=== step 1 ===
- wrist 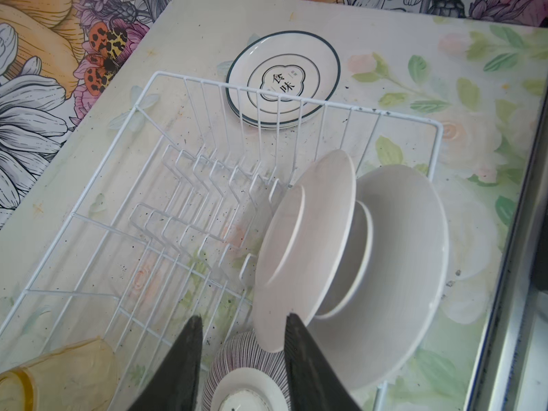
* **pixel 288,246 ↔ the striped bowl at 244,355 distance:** 12.2 centimetres.
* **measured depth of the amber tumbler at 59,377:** 20.6 centimetres.
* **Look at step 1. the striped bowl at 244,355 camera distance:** 22.4 centimetres.
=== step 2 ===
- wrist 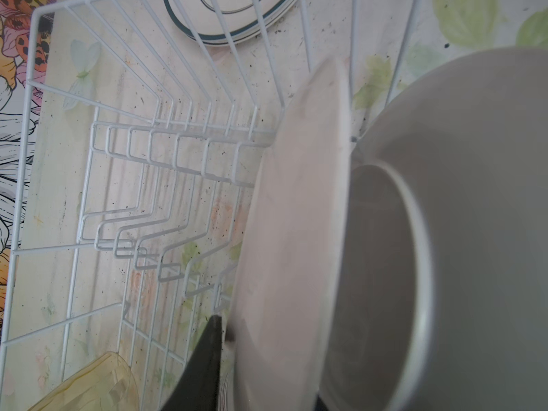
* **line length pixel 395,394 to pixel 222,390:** 6.5 centimetres.
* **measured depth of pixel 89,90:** 30.9 centimetres.
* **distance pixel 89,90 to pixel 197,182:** 24.2 centimetres.
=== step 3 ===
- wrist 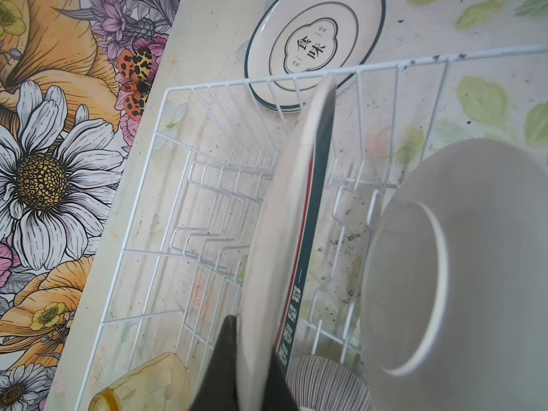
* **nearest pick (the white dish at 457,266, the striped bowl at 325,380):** The white dish.
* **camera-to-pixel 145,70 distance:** 49.8 centimetres.
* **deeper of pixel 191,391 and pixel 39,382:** Pixel 39,382.
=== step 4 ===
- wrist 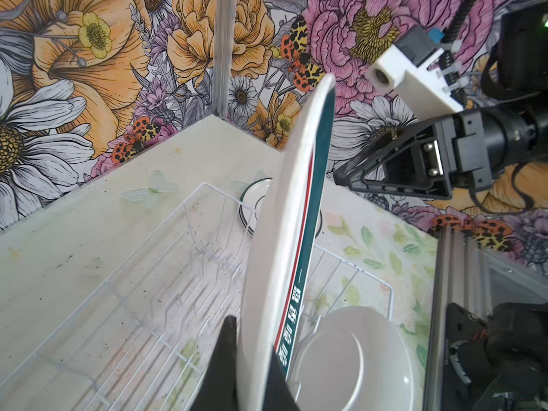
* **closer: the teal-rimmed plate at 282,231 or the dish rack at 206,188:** The teal-rimmed plate.
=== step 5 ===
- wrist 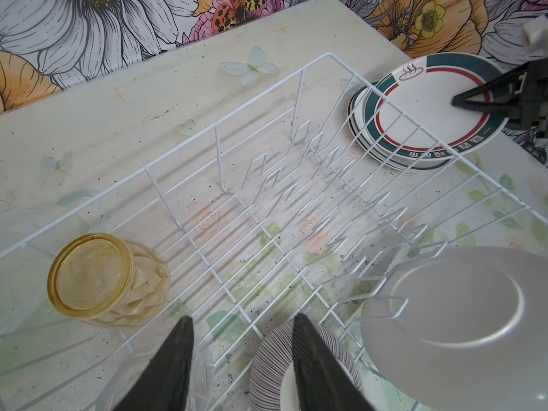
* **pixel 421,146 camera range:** 39.7 centimetres.
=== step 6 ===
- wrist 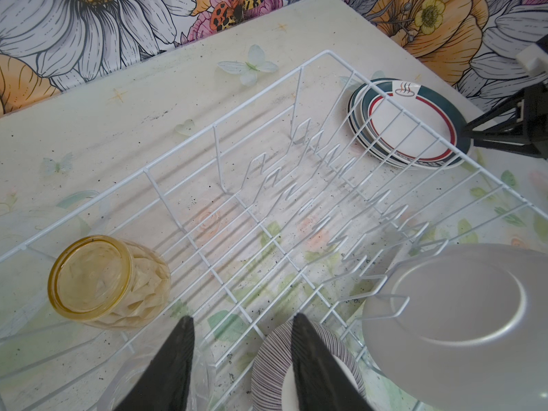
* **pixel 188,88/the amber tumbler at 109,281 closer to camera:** The amber tumbler at 109,281.
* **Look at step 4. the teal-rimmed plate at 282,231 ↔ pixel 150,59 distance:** 58.3 centimetres.
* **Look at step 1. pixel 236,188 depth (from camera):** 34.7 centimetres.
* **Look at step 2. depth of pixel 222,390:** 9.6 centimetres.
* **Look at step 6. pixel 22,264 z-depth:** 24.9 centimetres.
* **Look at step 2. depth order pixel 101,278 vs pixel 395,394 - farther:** Pixel 101,278.
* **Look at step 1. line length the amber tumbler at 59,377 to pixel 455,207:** 46.6 centimetres.
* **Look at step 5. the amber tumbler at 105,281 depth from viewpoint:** 16.9 centimetres.
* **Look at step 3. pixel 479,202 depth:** 11.8 centimetres.
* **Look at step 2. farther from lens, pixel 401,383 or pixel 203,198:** Pixel 203,198.
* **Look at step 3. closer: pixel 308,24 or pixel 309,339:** Pixel 309,339.
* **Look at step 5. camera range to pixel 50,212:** 27.4 centimetres.
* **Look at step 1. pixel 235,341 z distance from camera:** 24.2 centimetres.
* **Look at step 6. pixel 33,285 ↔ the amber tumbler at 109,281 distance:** 17.8 centimetres.
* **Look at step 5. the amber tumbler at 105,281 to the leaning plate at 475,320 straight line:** 30.0 centimetres.
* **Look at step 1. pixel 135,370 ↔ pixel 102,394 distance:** 4.5 centimetres.
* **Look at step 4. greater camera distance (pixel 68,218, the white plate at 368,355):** Pixel 68,218.
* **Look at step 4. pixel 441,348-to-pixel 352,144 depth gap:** 20.1 centimetres.
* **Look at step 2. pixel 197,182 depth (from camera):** 25.0 centimetres.
